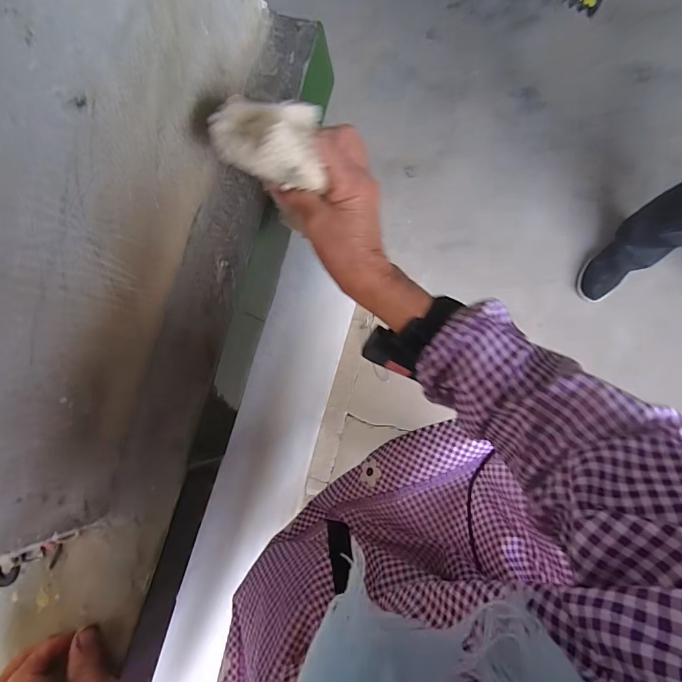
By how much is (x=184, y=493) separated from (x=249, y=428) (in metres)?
0.354

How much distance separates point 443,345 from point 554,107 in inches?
56.18

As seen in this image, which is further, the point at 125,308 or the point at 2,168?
the point at 125,308

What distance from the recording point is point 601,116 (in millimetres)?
1302

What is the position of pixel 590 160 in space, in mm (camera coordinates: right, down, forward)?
(826, -600, 1321)

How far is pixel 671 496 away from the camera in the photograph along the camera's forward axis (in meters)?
0.221

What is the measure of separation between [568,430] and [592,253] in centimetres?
123.1

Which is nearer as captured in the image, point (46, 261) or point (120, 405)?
point (46, 261)

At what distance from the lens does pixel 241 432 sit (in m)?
0.690

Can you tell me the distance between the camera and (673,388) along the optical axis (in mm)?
1214

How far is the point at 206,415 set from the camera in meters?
0.374

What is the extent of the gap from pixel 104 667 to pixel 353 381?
1009 mm

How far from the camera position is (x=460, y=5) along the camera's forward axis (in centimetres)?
146.1

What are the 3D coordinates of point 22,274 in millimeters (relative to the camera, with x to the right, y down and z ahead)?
(-186, -39, 233)

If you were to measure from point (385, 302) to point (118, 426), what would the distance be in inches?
9.83

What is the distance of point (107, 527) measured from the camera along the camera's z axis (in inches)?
13.91

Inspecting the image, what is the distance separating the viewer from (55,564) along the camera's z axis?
359mm

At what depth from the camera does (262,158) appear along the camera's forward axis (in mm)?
294

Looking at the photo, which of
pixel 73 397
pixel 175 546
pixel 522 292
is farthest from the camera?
pixel 522 292

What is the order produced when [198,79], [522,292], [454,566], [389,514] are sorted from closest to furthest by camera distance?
[198,79], [454,566], [389,514], [522,292]

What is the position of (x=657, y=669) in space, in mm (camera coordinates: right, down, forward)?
(127, 133, 161)

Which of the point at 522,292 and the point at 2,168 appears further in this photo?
the point at 522,292

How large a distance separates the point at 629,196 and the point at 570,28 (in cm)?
60.6
